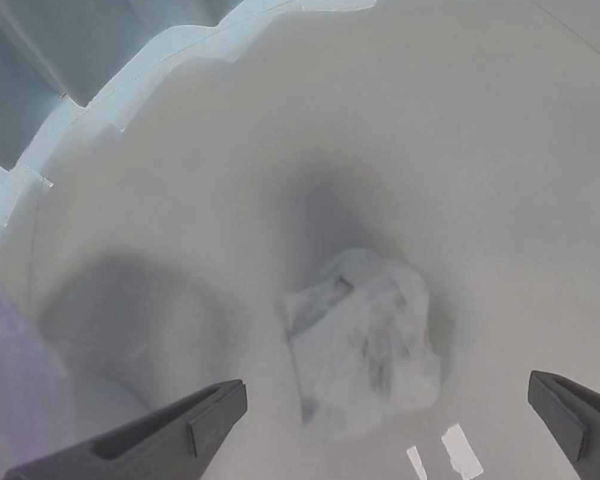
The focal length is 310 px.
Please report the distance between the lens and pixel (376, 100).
About 29.0 centimeters from the camera.
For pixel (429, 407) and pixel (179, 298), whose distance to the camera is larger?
My answer is pixel (179, 298).
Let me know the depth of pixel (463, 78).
Pixel (463, 78) sits about 26.9 centimeters away.
